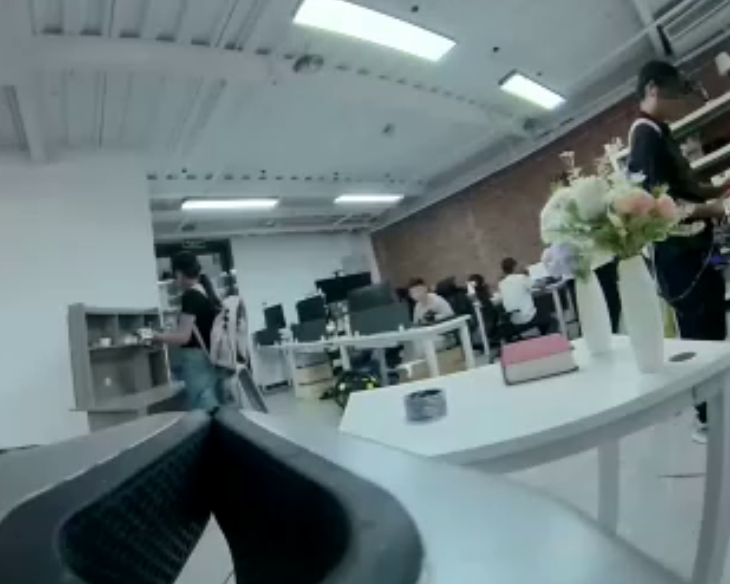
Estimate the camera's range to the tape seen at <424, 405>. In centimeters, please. 81.6 centimeters
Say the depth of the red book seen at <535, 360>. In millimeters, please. 912 millimeters
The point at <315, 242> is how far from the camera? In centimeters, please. 577.9 centimeters
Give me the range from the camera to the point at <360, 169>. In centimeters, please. 497.4 centimeters
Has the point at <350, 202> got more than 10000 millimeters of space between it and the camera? no
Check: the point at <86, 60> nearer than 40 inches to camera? no
